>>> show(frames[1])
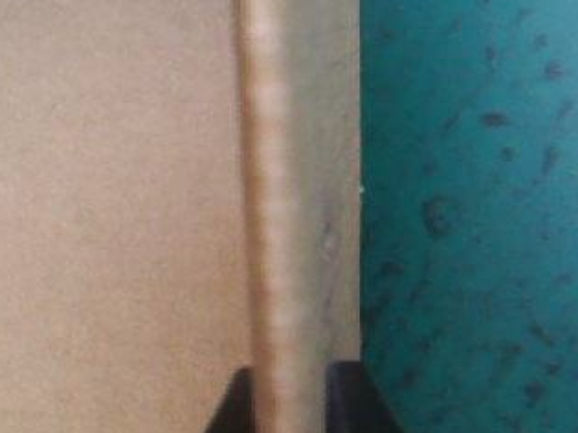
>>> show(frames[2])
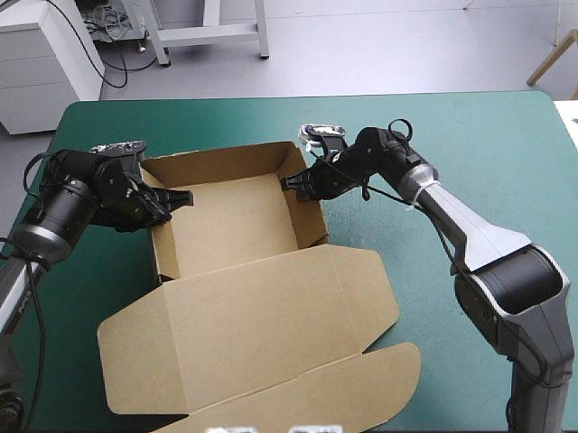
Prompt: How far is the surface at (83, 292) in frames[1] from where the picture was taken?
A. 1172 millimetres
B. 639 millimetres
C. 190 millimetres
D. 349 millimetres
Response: C.

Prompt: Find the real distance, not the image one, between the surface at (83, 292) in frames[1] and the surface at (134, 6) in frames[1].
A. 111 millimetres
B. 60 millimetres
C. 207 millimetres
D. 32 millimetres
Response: B.

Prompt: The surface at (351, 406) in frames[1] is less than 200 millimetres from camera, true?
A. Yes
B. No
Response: A.

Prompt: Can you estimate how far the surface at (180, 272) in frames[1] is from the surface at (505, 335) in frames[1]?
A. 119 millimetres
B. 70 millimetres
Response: B.

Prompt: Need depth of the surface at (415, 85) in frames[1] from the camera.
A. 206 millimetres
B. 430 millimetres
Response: A.

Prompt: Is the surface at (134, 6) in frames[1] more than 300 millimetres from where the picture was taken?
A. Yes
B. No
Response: B.

